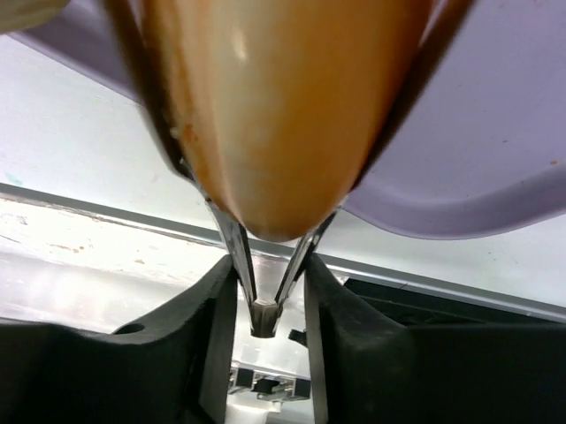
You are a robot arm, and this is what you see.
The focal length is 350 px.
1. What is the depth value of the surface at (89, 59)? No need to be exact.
0.09 metres
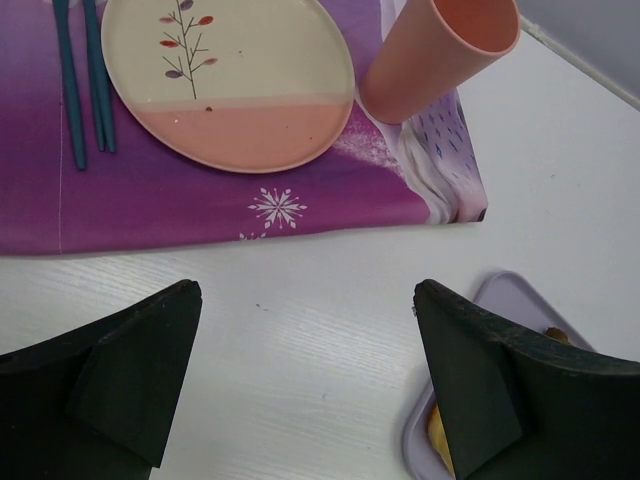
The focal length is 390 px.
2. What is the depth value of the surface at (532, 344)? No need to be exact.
0.08 metres
